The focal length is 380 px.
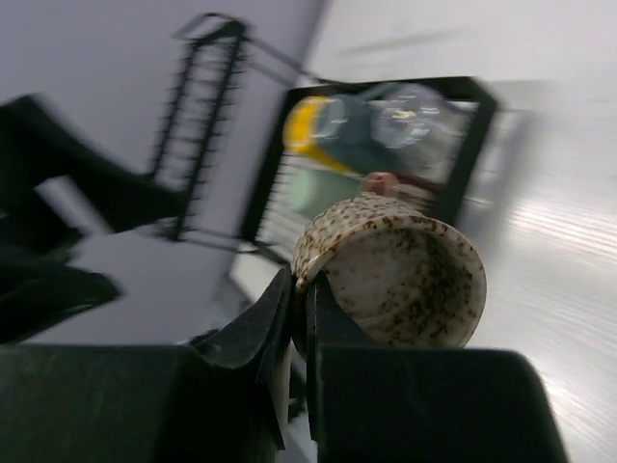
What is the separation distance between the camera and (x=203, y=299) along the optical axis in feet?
2.820

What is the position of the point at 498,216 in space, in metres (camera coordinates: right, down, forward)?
(0.190, -0.013, 0.390)

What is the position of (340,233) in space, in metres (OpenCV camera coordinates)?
(0.008, 0.002, 0.126)

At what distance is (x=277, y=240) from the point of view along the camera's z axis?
70.0 cm

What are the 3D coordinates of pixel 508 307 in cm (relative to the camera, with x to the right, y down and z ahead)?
(18.6, 7.5, 36.3)

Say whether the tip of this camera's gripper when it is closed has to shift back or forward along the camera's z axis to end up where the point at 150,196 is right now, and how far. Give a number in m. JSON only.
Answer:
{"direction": "forward", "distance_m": 0.090}

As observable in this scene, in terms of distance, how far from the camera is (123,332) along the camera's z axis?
0.783 meters

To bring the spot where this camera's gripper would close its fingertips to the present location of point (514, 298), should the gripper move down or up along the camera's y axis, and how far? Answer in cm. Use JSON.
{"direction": "down", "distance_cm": 4.8}

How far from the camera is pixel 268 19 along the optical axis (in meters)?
0.758

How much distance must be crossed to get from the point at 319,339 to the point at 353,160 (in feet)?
1.266

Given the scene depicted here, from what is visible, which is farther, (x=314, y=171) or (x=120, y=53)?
(x=120, y=53)

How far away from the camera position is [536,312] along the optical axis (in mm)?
343

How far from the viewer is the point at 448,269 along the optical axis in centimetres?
15.4

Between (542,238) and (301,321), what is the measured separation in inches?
13.38

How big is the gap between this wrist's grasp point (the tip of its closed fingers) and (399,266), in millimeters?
45

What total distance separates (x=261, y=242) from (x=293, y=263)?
1.906ft

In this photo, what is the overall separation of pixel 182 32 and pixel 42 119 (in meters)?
0.539

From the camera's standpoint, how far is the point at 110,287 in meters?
0.177

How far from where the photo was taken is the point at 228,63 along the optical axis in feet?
1.356

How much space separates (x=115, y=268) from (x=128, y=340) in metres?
0.167

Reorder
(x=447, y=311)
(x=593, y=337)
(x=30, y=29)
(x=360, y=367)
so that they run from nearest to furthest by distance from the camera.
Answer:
1. (x=360, y=367)
2. (x=447, y=311)
3. (x=593, y=337)
4. (x=30, y=29)

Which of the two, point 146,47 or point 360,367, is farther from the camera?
point 146,47

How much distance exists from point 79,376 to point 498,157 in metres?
0.440

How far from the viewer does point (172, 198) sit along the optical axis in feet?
0.780

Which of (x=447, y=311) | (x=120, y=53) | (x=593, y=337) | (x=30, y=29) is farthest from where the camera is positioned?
(x=120, y=53)

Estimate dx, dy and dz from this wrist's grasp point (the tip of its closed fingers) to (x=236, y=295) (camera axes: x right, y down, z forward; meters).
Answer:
(-0.159, 0.120, 0.640)
